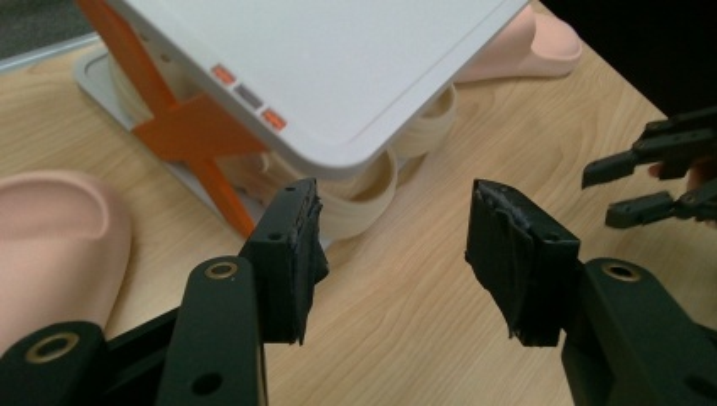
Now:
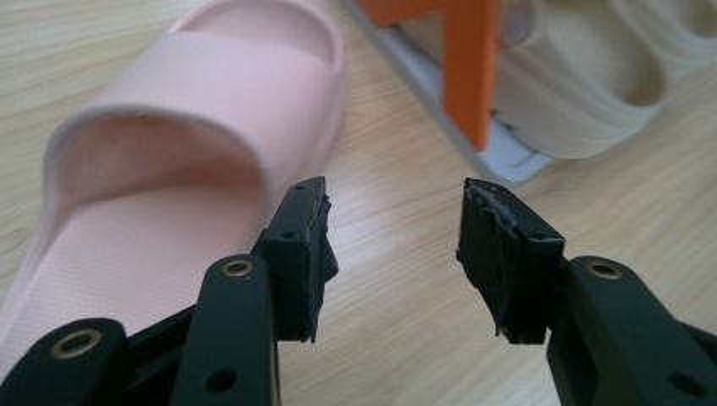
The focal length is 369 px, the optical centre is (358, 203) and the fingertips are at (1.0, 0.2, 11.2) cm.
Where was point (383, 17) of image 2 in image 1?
[167, 155]
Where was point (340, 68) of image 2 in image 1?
[106, 230]
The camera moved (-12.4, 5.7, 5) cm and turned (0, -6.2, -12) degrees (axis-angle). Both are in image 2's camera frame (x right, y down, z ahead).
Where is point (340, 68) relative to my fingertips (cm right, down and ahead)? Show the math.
Same point in image 1: (106, 230)
Lens distortion: small
With the camera's turn undone = (106, 230) rotated by (0, 6.2, 12) degrees = (160, 183)
Shift in x = 160 - 340 = -180 px
Pixels from centre = 160 - 358 = -198 px
Depth = (focal length * move right - pixels from centre * move ahead) / shift = (369 * (-12.4) - (-198) * 5) / (-180) = (-4575.6 - (-990)) / (-180) = -3585.6 / (-180) = 19.9 cm
Right of the camera = (x - centre x) * depth / focal length = (340 - 358) * 19.9 / 369 = -1.0 cm
Down from the camera = (y - centre y) * depth / focal length = (68 - 203) * 19.9 / 369 = -7.3 cm
Offset = (right, down, depth) - fingertips = (-1.0, -7.3, 19.9) - (1.0, 0.2, 11.2) = (-2.0, -7.5, 8.7) cm
Would the fingertips close on that exact spot? no
